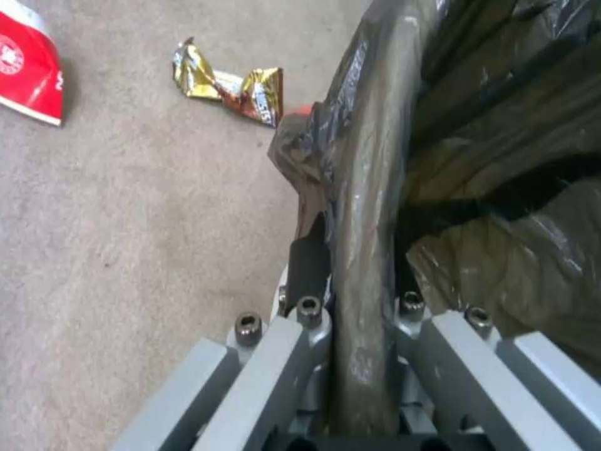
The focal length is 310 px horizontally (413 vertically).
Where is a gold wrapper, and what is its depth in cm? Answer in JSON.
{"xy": [253, 96], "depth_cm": 49.6}
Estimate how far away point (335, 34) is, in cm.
68.5
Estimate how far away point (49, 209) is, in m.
0.372
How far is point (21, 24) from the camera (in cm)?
37.4
